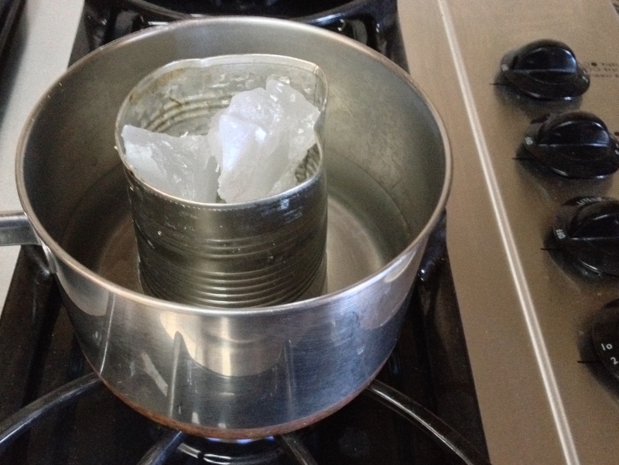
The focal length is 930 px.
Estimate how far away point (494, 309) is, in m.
0.427
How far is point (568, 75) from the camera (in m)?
0.482
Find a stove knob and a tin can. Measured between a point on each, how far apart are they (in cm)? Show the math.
Stove knob: at (545, 70), depth ≈ 48.2 cm
Tin can: at (227, 230), depth ≈ 37.6 cm
Offset across the image ≈ 17.7 cm
Depth offset = 48.2 − 37.6 = 10.6 cm
Distance = √(offset across the image² + depth offset²) = √(17.7² + 10.6²) = 20.6 cm
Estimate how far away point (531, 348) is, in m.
0.413
